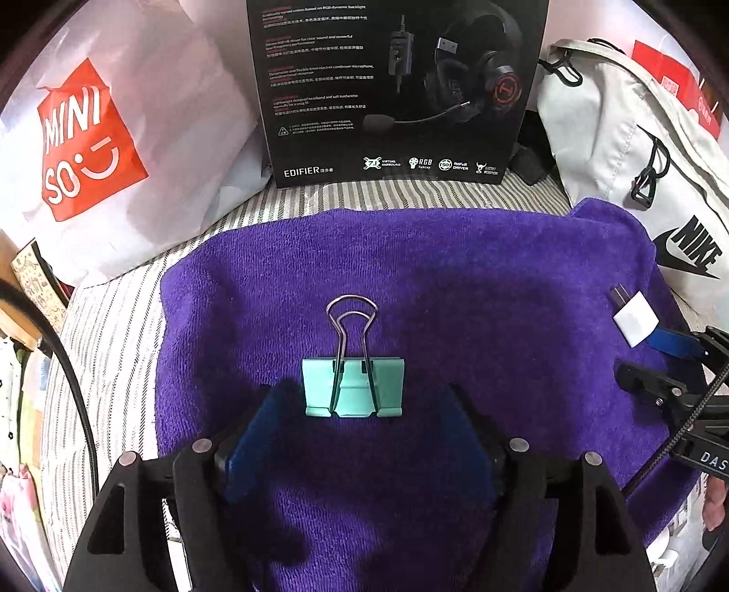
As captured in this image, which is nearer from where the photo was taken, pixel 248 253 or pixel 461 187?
pixel 248 253

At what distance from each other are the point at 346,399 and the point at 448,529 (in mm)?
75

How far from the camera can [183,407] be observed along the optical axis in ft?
0.29

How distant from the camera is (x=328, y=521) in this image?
9.4 centimetres

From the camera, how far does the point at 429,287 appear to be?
14.9cm

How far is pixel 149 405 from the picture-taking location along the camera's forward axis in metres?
0.12

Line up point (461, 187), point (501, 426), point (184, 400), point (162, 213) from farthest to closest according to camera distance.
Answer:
1. point (461, 187)
2. point (162, 213)
3. point (501, 426)
4. point (184, 400)

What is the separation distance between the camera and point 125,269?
0.17 meters

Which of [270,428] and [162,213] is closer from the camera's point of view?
[270,428]

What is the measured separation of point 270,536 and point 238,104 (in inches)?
9.84

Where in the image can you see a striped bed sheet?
[114, 319]

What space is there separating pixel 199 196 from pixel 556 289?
25.0 centimetres

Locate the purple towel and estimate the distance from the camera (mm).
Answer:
(479, 292), 150 mm

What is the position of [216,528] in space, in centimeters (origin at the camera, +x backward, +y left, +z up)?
(-4.2, 3.2, -4.7)

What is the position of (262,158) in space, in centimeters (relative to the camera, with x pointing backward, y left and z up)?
(-19.2, 8.0, 12.8)

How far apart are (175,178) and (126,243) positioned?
6.2 centimetres

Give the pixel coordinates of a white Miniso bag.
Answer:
(91, 146)

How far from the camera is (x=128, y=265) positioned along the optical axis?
163 mm

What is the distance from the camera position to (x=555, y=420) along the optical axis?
0.11 meters

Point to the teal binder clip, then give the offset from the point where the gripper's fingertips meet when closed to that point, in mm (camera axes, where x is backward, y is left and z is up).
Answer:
(353, 387), offset (20, 3, 6)

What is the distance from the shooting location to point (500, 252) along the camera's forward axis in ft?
0.50
